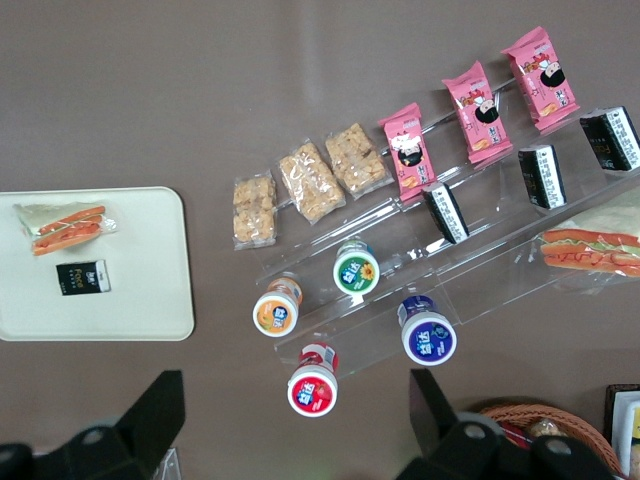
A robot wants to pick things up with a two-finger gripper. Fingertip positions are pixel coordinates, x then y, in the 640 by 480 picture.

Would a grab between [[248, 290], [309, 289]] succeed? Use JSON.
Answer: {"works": true}

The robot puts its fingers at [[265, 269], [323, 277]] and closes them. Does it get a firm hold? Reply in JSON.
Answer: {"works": false, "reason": "misses"}

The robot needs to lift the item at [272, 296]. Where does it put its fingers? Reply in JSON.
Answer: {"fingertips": [[254, 294], [304, 321]]}

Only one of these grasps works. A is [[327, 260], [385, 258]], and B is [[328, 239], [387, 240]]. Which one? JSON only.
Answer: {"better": "A", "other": "slips"}

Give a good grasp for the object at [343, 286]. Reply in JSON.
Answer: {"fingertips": [[327, 268], [386, 266]]}

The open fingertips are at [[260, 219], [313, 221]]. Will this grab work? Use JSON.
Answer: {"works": false, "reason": "finger_hits_object"}

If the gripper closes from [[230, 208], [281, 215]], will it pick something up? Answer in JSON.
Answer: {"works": true}

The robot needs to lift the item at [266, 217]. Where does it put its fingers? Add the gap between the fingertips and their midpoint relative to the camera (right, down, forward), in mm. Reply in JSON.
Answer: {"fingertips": [[230, 220], [282, 215]], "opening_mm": 83, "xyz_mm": [-105, -35, 600]}

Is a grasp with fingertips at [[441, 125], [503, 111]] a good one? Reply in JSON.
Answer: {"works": true}

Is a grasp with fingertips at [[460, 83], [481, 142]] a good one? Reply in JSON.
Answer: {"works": false, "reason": "too_narrow"}

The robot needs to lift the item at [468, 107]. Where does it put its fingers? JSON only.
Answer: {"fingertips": [[446, 134], [502, 111]]}

